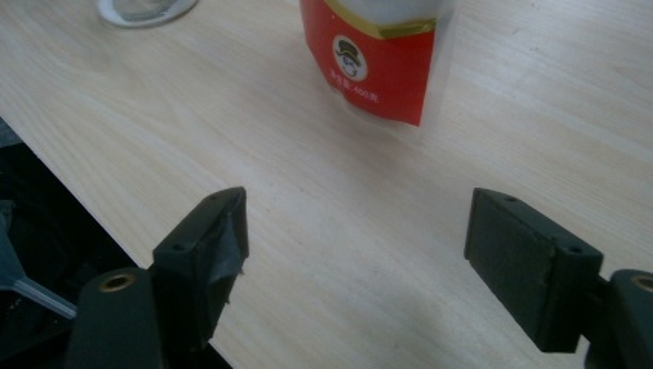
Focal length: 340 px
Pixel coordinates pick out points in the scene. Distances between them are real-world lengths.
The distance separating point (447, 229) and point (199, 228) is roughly 111 mm.
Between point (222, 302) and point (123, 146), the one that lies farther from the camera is point (123, 146).
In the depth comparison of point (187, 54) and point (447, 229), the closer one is point (447, 229).
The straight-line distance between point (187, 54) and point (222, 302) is 196 mm.
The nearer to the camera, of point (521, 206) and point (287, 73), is point (521, 206).
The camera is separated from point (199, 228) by 74 mm.
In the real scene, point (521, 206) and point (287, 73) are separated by 163 mm, point to point.
